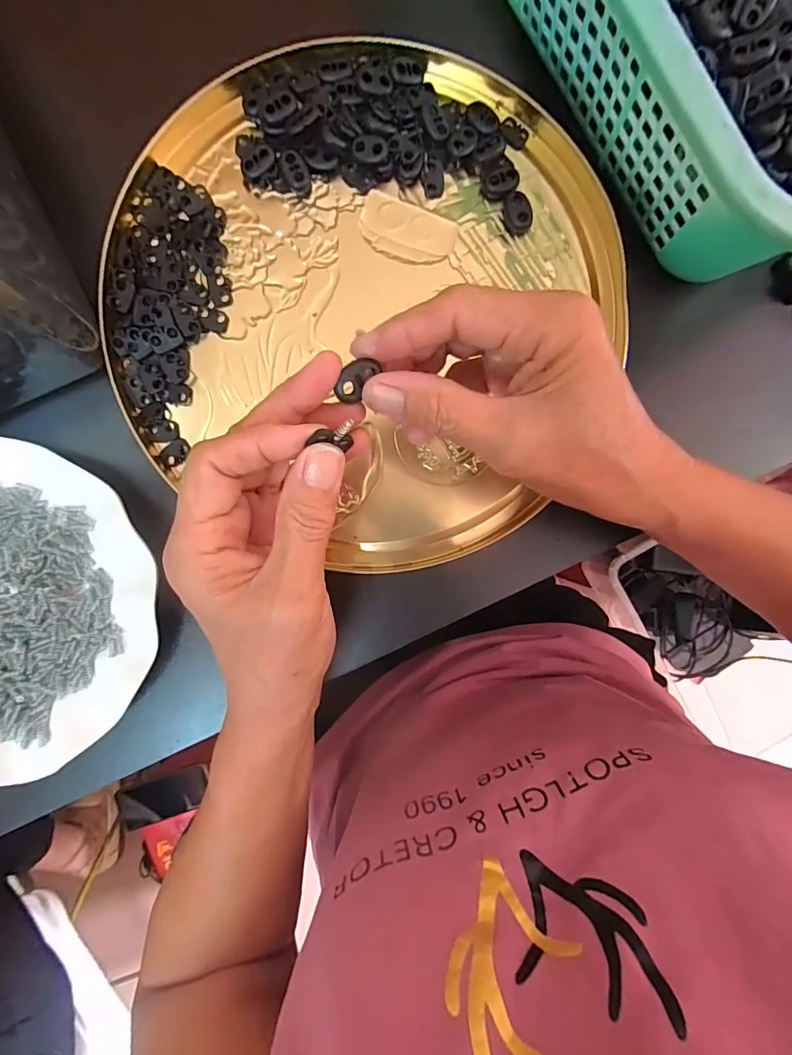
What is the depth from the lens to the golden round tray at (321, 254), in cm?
27.5
